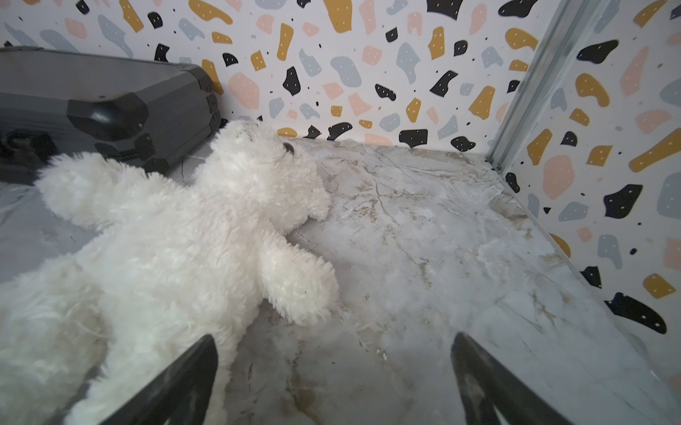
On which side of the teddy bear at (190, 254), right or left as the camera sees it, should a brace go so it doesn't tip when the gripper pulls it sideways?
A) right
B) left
A
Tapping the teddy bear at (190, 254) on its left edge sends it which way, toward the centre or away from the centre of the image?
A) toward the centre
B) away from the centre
A
